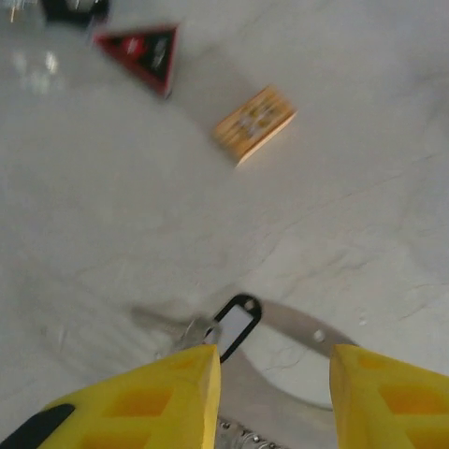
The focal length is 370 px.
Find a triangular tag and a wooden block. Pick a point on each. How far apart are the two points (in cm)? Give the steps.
Triangular tag: at (144, 50), depth ≈ 24.7 cm
Wooden block: at (263, 116), depth ≈ 25.6 cm
Gap across the image ≈ 9.1 cm
Depth gap = 25.6 - 24.7 = 0.9 cm
Total distance = sqrt(gap across the image^2 + depth gap^2) = sqrt(9.1^2 + 0.9^2) = 9.1 cm
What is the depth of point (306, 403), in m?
0.226
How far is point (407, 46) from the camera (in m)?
0.351
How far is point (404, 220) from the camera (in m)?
0.291
